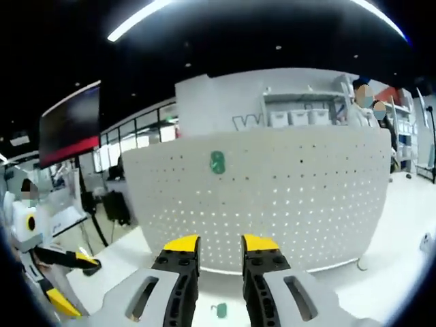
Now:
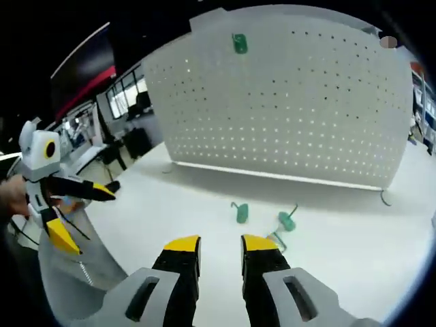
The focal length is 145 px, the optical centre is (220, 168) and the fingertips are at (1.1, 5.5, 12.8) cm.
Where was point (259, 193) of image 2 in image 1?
[236, 293]
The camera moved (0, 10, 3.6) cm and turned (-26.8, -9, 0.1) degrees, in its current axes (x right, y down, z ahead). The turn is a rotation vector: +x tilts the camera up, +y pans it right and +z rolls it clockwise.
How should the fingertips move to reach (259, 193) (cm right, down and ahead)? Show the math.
Same point in image 1: (236, 293)
Lens distortion: too large to triangulate
Estimated depth ≈ 31.7 cm
Right of the camera ≈ 8.7 cm
Down from the camera ≈ 5.7 cm
From the fingertips = (right, down, depth) - fingertips = (8.7, 5.7, 31.7) - (1.1, 5.5, 12.8) = (7.6, 0.2, 18.9) cm
Between the fingers? no
